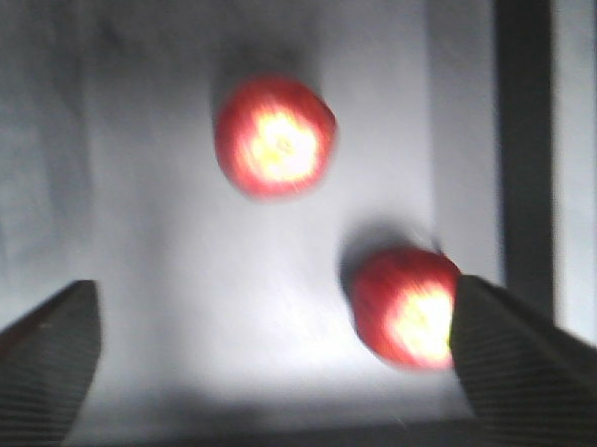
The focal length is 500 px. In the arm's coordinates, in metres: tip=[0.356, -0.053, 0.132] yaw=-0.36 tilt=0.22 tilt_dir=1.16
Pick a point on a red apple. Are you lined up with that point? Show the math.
Red apple: at (276, 128)
Where the gripper would land: (268, 198)
Error right in the picture ≈ 0.003 m
Error up in the picture ≈ 0.040 m
Picture right, in the arm's axes = (cos(yaw), sin(yaw)) = (cos(-0.36), sin(-0.36)) = (0.936, -0.352)
Picture up, in the arm's axes = (-sin(yaw), cos(yaw)) = (0.352, 0.936)
Move = error right × picture right + error up × picture up = 0.003 × (0.936, -0.352) + 0.040 × (0.352, 0.936) = (0.017, 0.036) m
Target = tip + move = (0.356, -0.053) + (0.017, 0.036) = (0.373, -0.017) m
Length of the move = √(0.017² + 0.036²) = 0.040 m
Lined up (within 0.02 m)? 0.040 ≥ 0.02, so no
